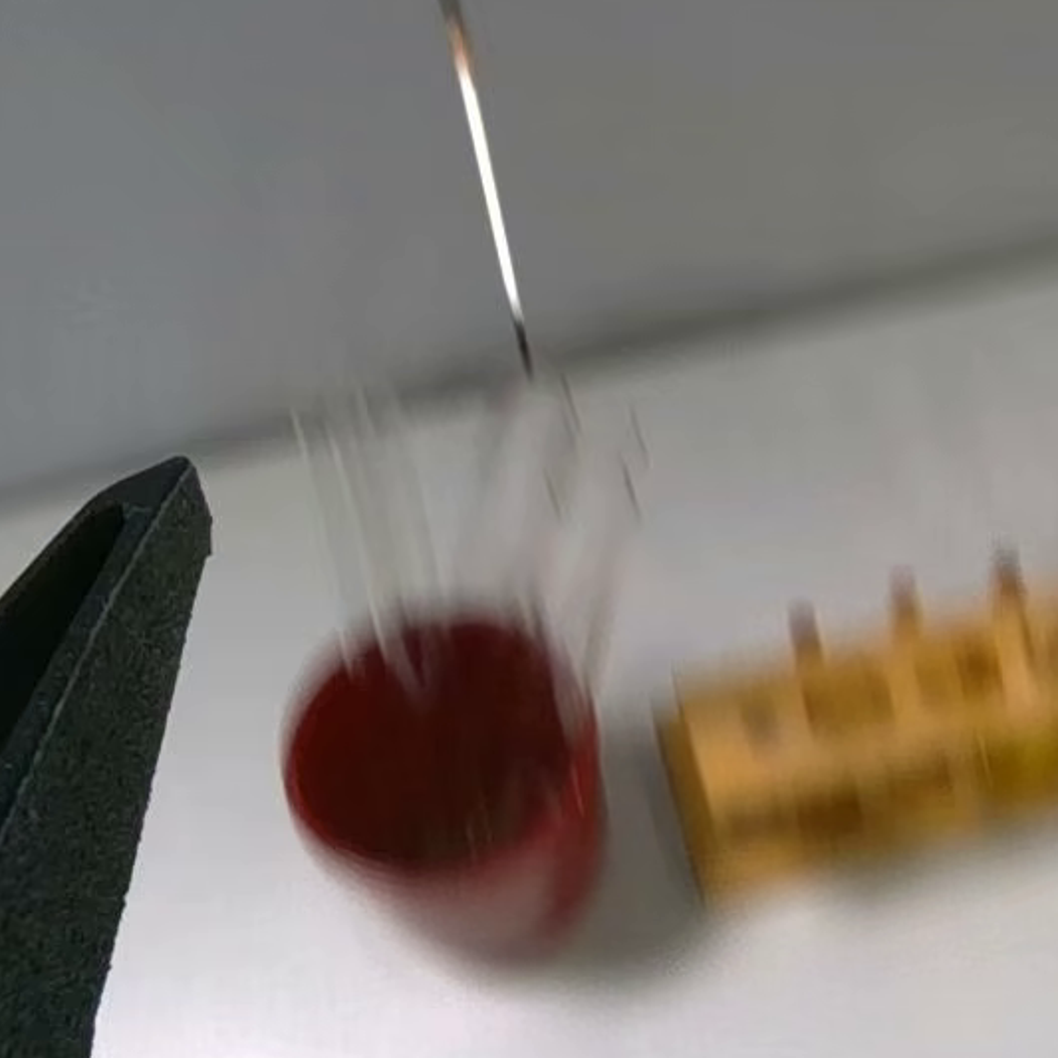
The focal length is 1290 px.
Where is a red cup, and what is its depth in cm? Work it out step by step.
Position in the image: (439, 729)
Opposite edges: (289, 803), (597, 778)
Size in the image = √((597 − 289)² + (803 − 778)²) = 309 px
Real size ≈ 8.0 cm
Depth = focal length × real size ÷ size in the image = 1290 × 8.0 ÷ 309 = 33.4 cm
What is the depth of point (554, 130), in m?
0.419
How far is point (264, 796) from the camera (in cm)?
42.6
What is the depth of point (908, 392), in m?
0.491
